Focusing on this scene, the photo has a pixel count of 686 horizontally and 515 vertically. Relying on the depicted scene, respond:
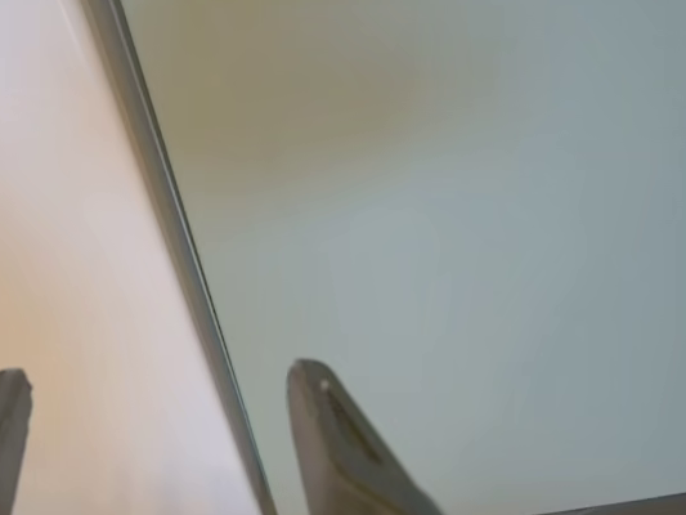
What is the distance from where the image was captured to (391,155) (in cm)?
27.7

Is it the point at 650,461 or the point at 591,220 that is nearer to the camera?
the point at 591,220

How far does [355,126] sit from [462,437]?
0.693 ft

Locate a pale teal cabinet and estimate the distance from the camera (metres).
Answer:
(563, 164), 0.296 metres

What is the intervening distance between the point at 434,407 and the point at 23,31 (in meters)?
0.28

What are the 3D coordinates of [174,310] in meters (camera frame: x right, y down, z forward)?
(-0.081, 0.026, 0.302)

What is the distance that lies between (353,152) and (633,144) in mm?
114

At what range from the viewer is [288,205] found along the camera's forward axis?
0.28 meters

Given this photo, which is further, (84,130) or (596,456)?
(596,456)

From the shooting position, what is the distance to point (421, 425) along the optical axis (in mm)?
382

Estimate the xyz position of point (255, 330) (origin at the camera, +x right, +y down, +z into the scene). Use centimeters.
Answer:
(-4.3, 3.7, 31.8)

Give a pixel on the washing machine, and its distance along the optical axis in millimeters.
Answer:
[9, 225], 258 millimeters

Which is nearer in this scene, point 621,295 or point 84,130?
point 84,130

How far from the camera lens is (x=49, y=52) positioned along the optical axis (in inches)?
8.72

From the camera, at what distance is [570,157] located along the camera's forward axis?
0.969 feet

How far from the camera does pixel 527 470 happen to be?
422 mm

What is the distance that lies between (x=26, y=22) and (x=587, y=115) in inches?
8.65

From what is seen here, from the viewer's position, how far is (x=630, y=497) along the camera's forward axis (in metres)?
0.46

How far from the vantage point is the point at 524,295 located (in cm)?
33.5
